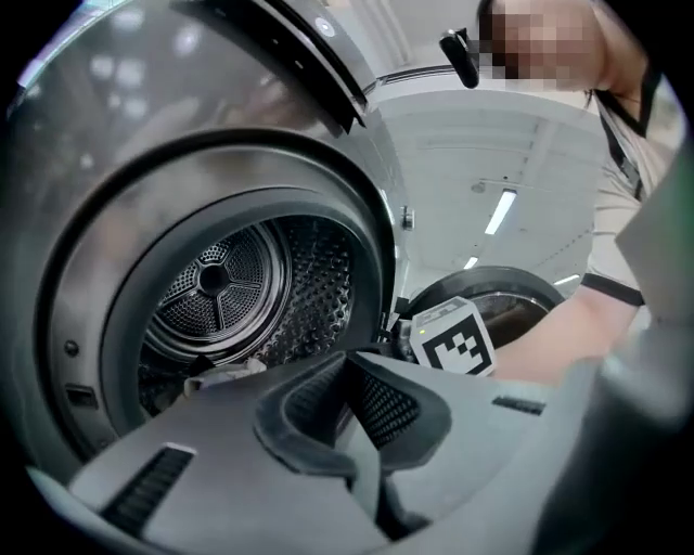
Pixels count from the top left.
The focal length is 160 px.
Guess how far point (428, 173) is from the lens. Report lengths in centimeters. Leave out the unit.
213.3
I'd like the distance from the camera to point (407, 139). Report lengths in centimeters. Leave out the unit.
168.9
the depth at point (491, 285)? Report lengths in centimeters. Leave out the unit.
28.4
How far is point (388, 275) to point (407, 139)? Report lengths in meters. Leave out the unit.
2.298
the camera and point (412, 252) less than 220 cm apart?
No.
